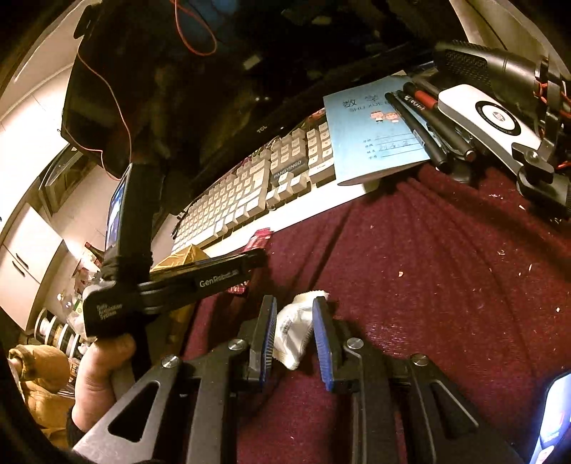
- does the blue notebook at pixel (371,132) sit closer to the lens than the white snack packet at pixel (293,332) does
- No.
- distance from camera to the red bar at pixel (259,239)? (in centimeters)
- 24 centimeters.
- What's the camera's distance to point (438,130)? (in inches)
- 5 inches.
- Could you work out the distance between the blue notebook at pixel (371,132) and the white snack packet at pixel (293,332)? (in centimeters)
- 18 centimeters.
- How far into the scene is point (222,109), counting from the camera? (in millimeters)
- 280 millimeters.
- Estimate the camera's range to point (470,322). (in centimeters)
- 8 centimeters.
